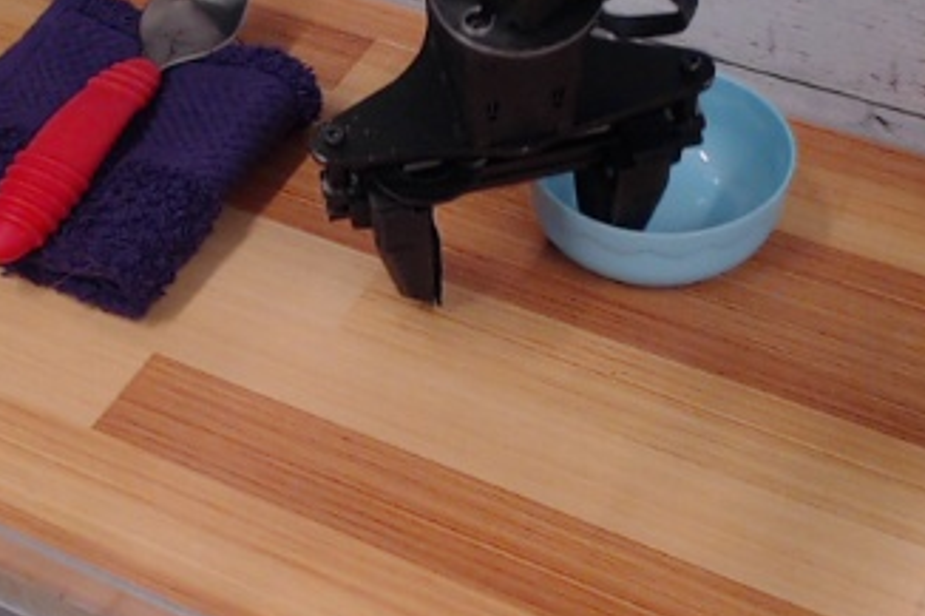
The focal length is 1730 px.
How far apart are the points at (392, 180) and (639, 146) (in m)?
0.064
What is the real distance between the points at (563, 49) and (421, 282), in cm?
10.2
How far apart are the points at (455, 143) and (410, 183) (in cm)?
2.1
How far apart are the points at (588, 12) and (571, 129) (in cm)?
4.6
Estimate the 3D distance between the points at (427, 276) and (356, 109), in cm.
5.7
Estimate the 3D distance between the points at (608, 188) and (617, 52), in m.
0.045
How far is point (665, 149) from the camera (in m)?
0.440
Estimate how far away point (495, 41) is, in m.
0.383
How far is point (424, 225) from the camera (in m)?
0.442
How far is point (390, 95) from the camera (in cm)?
43.3
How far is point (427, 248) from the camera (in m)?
0.452
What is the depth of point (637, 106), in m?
0.429
